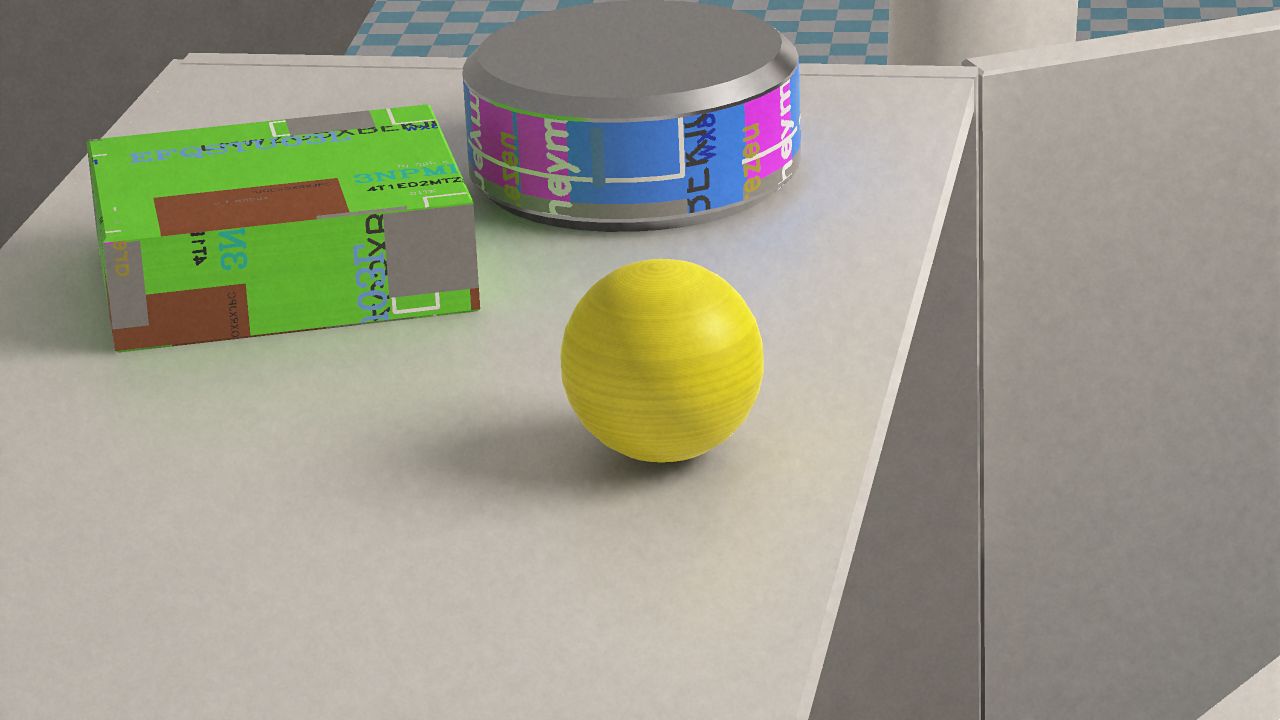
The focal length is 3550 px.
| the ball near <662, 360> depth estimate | 72.5 centimeters |
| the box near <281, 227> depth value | 81.3 centimeters |
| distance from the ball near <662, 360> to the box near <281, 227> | 12.7 centimeters |
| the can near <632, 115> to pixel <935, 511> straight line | 21.3 centimeters |
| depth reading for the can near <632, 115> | 85.9 centimeters |
